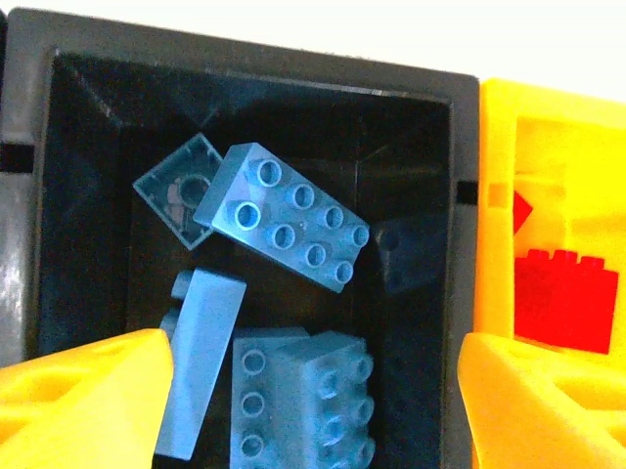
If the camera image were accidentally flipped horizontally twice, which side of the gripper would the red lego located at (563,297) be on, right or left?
right
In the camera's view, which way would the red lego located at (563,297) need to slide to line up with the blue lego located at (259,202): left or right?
left
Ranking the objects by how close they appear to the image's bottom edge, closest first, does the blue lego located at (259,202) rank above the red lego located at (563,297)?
no
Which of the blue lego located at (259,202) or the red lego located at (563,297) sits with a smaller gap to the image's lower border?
the red lego
